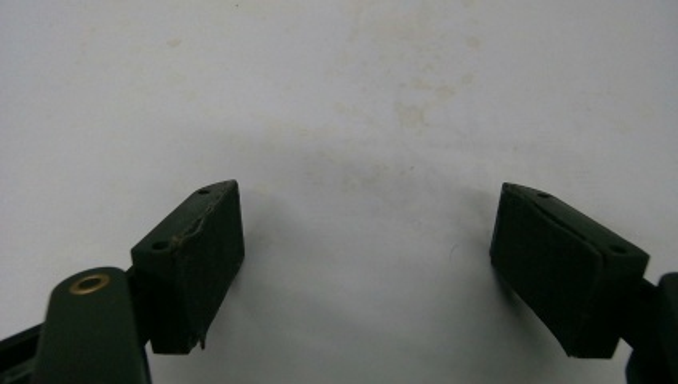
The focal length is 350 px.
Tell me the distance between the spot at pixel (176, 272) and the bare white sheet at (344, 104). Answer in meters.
0.091 m
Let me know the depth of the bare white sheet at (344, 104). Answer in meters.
0.132 m
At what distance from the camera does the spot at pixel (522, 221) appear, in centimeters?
8.0 cm
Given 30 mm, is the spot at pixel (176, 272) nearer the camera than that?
no
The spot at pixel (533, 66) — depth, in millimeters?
144 mm
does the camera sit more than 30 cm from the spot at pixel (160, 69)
no
